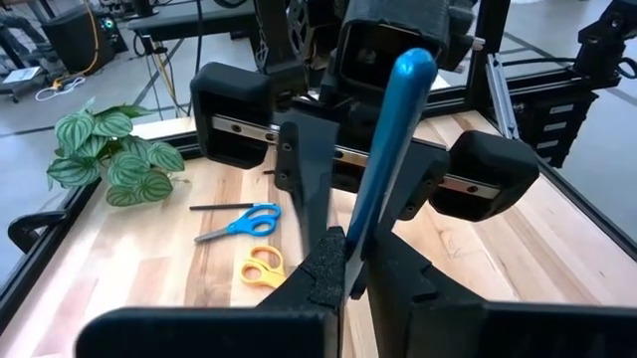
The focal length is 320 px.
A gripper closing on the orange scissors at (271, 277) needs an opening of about 53 mm.
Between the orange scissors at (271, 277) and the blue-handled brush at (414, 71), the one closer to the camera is the blue-handled brush.
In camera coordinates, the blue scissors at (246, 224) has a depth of 453 mm.
